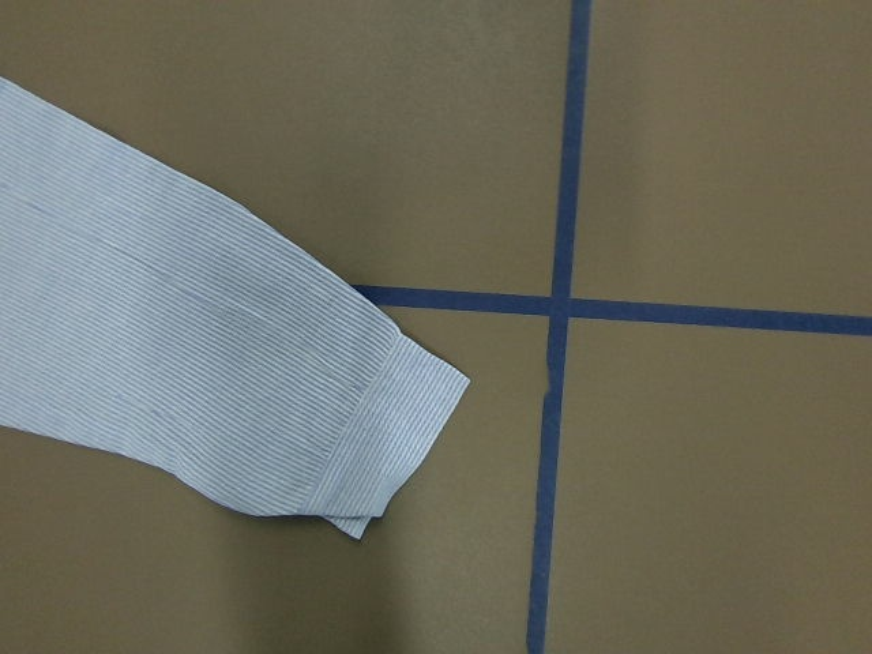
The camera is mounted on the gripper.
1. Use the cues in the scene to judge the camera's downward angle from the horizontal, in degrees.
86
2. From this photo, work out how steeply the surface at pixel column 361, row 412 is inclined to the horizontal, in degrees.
7
